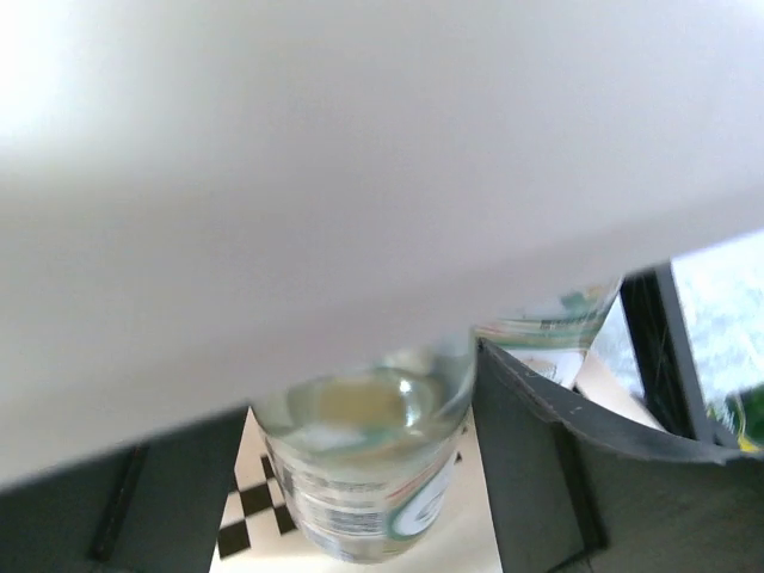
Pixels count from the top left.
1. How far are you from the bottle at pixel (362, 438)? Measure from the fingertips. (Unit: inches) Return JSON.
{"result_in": 1.8}
